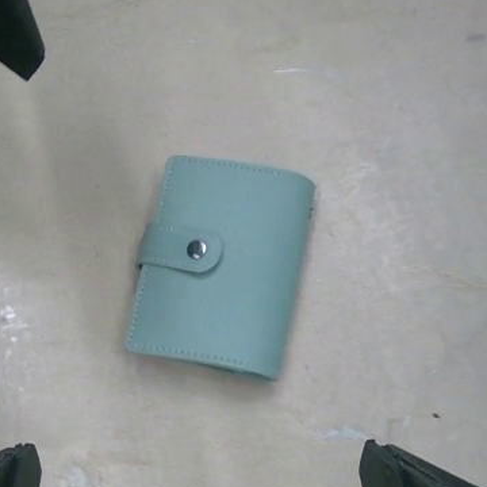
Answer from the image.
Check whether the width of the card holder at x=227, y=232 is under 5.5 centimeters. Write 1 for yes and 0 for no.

0

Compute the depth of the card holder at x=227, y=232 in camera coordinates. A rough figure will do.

11 inches

